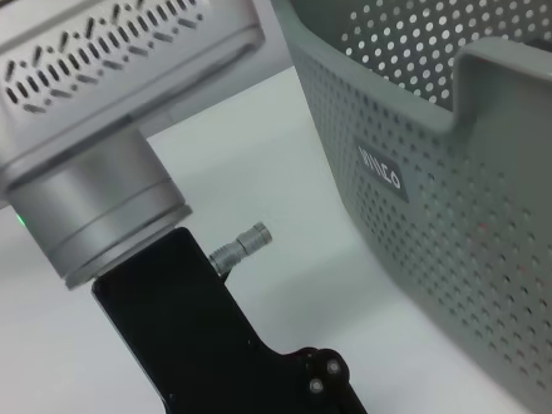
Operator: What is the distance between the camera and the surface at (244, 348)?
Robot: 0.27 metres
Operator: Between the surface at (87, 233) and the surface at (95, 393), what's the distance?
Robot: 0.26 metres
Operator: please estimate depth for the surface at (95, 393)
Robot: 0.48 metres
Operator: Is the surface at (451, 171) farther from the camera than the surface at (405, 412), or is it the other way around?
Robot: the surface at (405, 412)
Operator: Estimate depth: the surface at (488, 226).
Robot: 0.29 metres
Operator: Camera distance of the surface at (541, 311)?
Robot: 0.29 metres
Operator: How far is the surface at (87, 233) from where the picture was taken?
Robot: 0.25 metres
